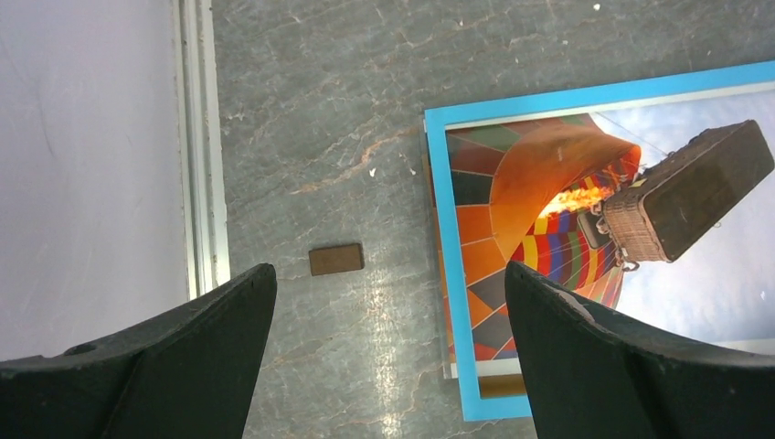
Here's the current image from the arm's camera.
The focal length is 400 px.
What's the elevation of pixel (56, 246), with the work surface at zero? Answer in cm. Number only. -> 14.9
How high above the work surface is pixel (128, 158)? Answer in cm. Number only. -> 6.2
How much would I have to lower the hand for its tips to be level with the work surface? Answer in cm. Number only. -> 31.7
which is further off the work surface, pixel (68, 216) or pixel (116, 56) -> pixel (68, 216)
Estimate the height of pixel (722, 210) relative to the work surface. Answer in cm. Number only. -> 1.6
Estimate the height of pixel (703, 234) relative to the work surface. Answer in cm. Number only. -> 1.6
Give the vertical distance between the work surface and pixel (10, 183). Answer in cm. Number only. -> 18.4
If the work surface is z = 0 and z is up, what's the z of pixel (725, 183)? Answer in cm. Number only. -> 1.5
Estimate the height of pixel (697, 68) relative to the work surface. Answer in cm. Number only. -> 0.0
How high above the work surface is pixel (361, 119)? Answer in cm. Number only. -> 0.0
